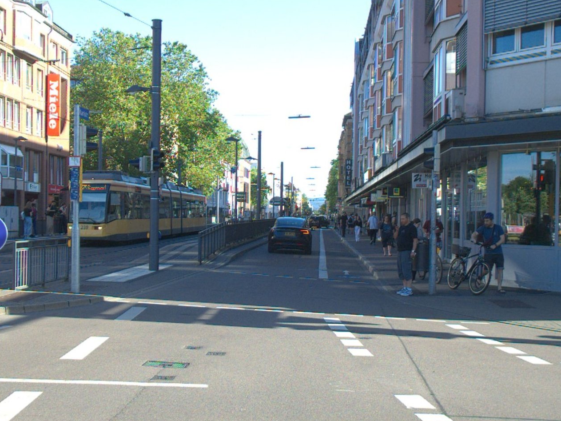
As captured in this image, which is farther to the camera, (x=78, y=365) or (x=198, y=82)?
(x=198, y=82)

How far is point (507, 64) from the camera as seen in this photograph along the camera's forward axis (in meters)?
16.8

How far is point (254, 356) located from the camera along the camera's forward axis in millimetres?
8162

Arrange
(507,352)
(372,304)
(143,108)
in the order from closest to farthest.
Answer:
(507,352)
(372,304)
(143,108)

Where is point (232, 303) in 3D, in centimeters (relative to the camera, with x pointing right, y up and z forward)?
(-88, -160, 1297)

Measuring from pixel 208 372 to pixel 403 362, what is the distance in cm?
227

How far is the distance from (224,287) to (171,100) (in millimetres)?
60611

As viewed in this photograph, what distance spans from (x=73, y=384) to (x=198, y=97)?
7398 centimetres

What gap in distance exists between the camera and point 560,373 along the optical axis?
7837mm

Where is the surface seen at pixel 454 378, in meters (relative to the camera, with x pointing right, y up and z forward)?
(1.75, -1.62, 7.30)

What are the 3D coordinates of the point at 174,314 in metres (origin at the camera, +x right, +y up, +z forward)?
(-1.67, -1.57, 11.28)

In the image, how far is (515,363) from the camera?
8282 mm

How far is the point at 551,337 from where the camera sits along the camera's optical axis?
10.6 metres

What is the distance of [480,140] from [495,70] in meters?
1.64

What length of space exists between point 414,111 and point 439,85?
16.4ft

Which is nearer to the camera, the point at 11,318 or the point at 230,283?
the point at 11,318

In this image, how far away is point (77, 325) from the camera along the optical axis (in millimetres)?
9888

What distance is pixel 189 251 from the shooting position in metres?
25.4

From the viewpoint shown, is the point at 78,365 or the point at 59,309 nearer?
the point at 78,365

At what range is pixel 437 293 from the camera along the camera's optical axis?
1568cm

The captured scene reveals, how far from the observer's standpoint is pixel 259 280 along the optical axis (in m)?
17.5

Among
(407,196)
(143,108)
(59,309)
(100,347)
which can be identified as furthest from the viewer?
(143,108)

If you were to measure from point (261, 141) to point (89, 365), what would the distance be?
38.5 metres
